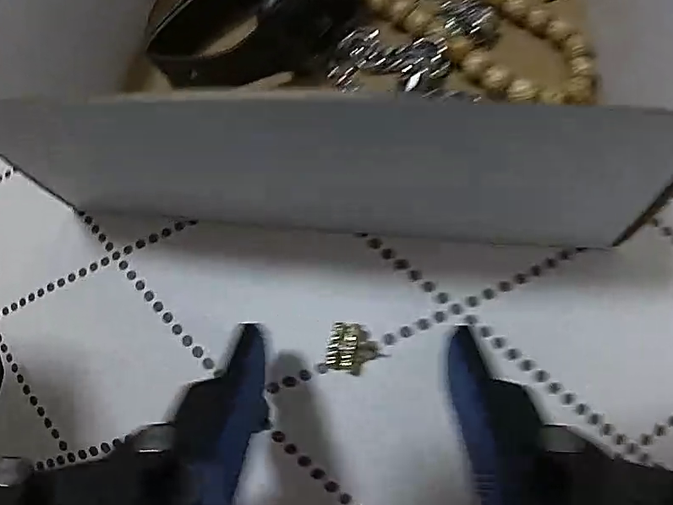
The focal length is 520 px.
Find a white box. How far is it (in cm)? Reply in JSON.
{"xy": [343, 163], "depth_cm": 10.8}
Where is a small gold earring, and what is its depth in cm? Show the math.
Position in the image: (350, 349)
Edge pixels: (327, 343), (378, 354)
Apparent size = √((378 - 327)² + (354 - 343)²) = 52 px
Real size ≈ 1.4 cm
Distance = focal length · real size / apparent size = 520 · 1.4 / 52 = 14.0 cm
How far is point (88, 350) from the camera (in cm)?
14.6
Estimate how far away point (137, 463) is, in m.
0.072
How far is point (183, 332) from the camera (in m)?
0.144
